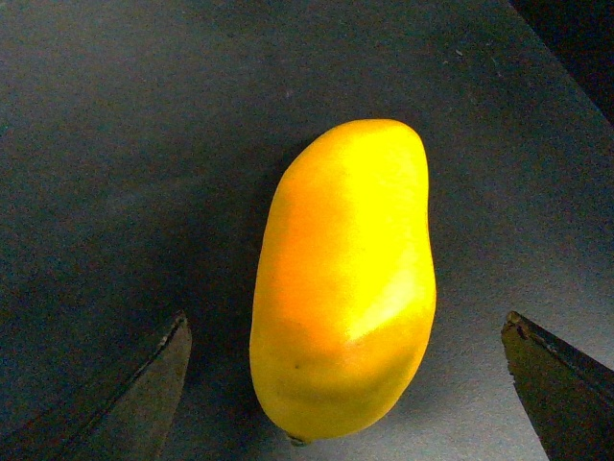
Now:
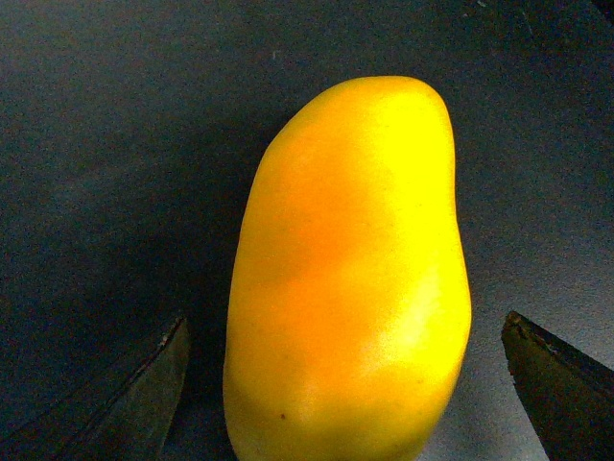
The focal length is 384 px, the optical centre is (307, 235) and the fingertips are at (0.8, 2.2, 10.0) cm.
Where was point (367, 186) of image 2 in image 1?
[359, 205]
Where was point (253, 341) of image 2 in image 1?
[273, 317]
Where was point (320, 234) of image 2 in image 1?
[323, 241]
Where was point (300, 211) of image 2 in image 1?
[308, 224]
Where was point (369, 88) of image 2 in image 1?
[362, 131]
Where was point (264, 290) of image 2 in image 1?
[281, 281]
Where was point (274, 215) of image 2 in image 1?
[288, 227]
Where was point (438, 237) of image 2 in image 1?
[412, 241]
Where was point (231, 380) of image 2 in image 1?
[257, 344]
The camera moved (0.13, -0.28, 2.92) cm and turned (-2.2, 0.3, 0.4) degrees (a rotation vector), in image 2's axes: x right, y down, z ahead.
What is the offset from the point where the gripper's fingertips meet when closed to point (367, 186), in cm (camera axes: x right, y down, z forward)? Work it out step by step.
In image 1: (359, 205)
Lens distortion: small, but the point shifts too little to triangulate reliably
Depth: about 8.6 cm
Right of the camera = (x - centre x) * depth / focal length = (367 - 307) * 8.6 / 384 = 1.3 cm
Down from the camera = (y - centre y) * depth / focal length = (186 - 235) * 8.6 / 384 = -1.1 cm
Offset = (right, down, depth) - fingertips = (1.3, -1.1, 8.6) - (0.8, 2.2, 10.0) = (0.5, -3.3, -1.4) cm
Between the fingers? no
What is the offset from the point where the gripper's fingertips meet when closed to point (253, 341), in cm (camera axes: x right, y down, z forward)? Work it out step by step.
In image 1: (273, 317)
Lens distortion: small
Corrected for the turn = (273, 317) rotated by (2.2, -0.3, -0.4) degrees = (272, 302)
Shift in y = 302 - 341 = -39 px
Pixels from centre = 302 - 235 = 67 px
Depth = (focal length * move down - pixels from centre * move ahead) / shift = (384 * (-0.28) - 67 * 2.92) / (-39) = (-107.52 - 195.64) / (-39) = -303.16 / (-39) = 7.8 cm
Right of the camera = (x - centre x) * depth / focal length = (253 - 307) * 7.8 / 384 = -1.1 cm
Down from the camera = (y - centre y) * depth / focal length = (341 - 235) * 7.8 / 384 = 2.2 cm
Offset = (right, down, depth) - fingertips = (-1.1, 2.2, 7.8) - (0.8, 2.2, 10.0) = (-1.9, 0.0, -2.2) cm
Between the fingers? maybe
